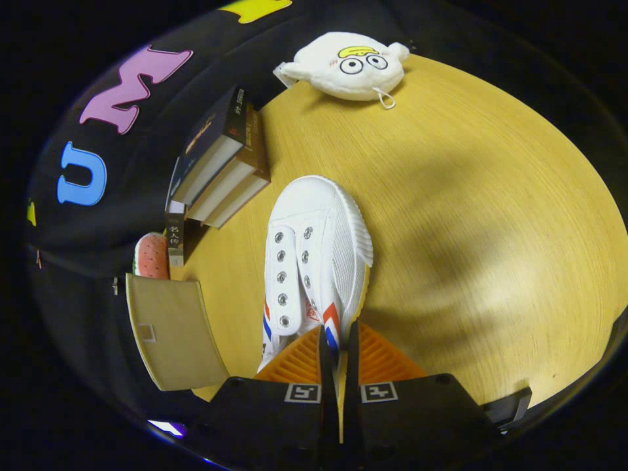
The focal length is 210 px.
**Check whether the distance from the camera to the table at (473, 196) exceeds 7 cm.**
yes

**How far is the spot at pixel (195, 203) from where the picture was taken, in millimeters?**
approx. 322 mm

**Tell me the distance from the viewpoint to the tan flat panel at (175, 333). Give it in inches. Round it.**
approx. 12 in

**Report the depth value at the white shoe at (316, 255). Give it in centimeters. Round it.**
approx. 14 cm

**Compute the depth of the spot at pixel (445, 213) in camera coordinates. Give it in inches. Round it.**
approx. 7 in

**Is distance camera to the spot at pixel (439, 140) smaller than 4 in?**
no

